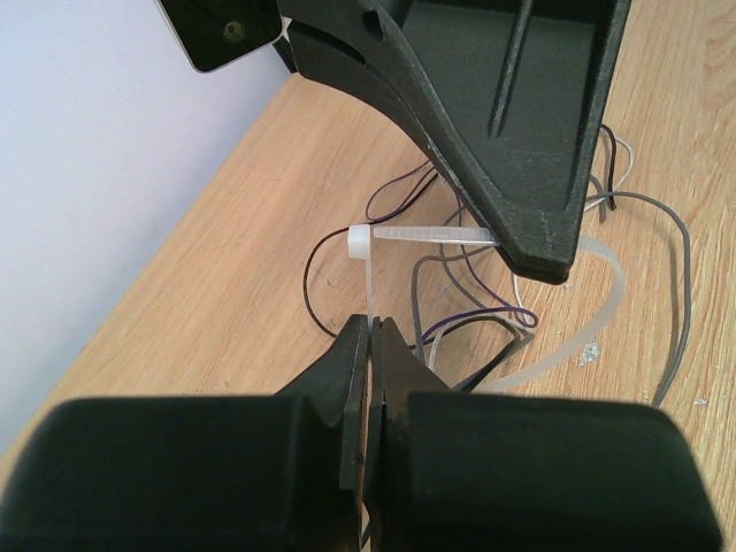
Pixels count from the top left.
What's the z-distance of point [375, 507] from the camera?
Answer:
The depth is 6.5 cm.
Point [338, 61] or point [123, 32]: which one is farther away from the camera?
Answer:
Point [123, 32].
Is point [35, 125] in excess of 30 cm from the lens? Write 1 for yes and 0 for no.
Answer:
1
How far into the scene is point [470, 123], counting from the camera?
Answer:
It's roughly 10.9 cm from the lens.
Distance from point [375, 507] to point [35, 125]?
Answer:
Approximately 62.7 cm.
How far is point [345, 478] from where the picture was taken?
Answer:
Point [345, 478] sits about 5.5 cm away.
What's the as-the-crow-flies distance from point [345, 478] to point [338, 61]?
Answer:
It's about 13.0 cm.
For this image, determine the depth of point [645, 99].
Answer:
Depth: 33.2 cm.
